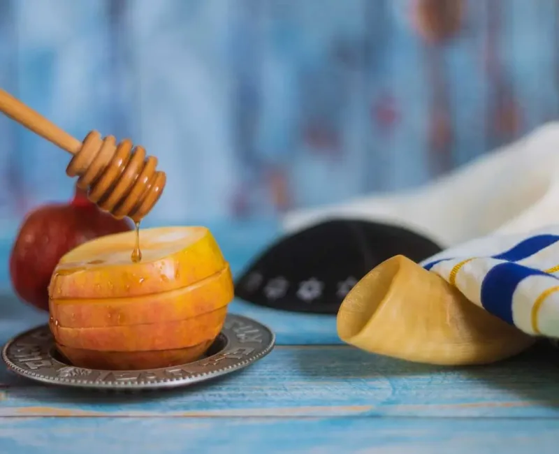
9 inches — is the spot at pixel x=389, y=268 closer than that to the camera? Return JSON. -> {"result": false}
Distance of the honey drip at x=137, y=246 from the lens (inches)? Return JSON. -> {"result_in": 19.4}
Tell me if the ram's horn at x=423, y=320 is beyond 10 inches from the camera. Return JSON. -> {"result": true}
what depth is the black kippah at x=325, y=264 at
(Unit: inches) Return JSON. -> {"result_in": 25.4}
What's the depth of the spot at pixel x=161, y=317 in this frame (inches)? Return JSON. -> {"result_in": 18.4}
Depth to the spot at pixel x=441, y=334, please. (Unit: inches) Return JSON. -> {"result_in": 19.2}
